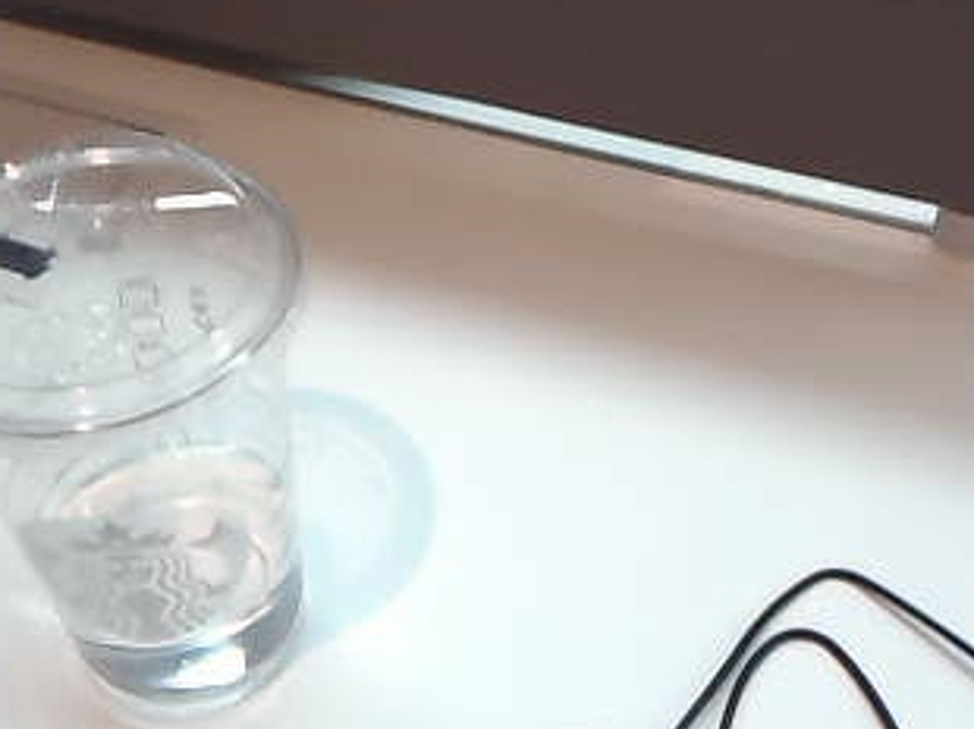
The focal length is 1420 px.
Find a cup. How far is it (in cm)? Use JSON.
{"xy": [80, 318], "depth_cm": 31.6}
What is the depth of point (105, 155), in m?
0.345
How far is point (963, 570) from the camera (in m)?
0.434
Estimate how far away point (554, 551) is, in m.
0.444
